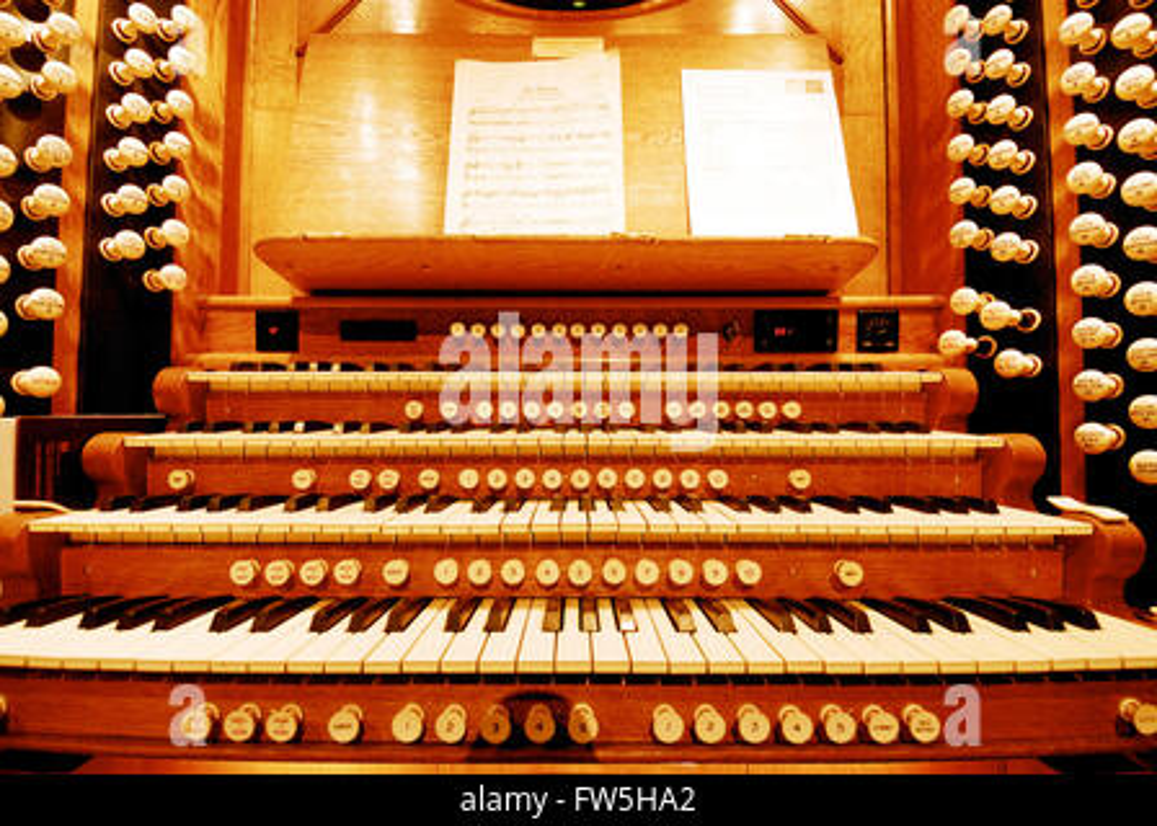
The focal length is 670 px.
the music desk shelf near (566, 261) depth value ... 701 millimetres
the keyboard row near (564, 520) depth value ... 555 millimetres
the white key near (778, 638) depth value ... 486 millimetres
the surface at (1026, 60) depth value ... 718 millimetres
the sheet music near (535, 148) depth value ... 825 millimetres
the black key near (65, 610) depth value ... 515 millimetres
